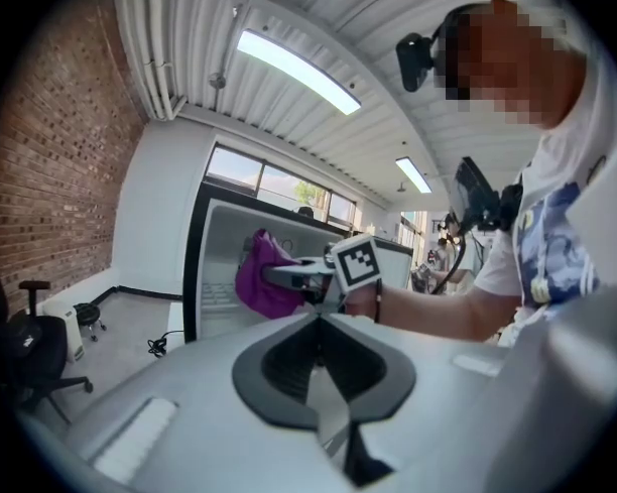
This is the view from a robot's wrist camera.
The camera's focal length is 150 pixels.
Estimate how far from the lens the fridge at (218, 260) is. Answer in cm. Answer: About 39.3 centimeters
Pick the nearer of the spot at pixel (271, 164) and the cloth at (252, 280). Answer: The cloth at (252, 280)
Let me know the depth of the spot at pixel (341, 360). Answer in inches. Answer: About 3.2 inches
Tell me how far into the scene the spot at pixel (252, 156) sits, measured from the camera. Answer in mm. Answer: About 2295 millimeters
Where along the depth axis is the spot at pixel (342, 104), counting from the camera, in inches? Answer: About 38.7 inches
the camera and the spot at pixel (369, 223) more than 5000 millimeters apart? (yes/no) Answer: No
